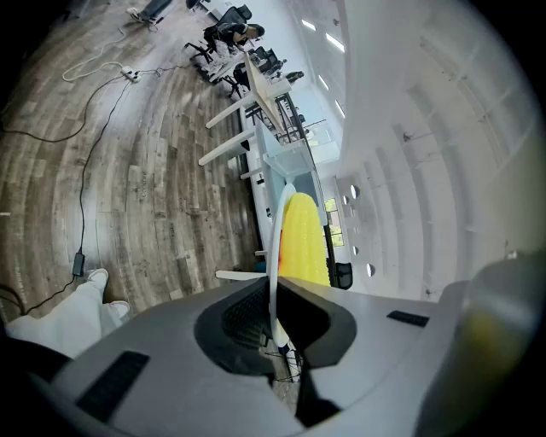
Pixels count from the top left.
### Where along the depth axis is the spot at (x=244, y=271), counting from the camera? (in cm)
It's 149.2 cm away.

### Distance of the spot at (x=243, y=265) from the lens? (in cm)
Close to 149.7 cm.

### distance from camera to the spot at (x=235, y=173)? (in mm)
Maybe 1684 mm.

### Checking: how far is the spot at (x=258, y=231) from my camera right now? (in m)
It's about 1.934 m away.

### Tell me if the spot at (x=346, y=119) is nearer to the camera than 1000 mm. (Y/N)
N.

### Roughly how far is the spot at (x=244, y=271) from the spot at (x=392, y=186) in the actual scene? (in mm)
About 5672 mm.

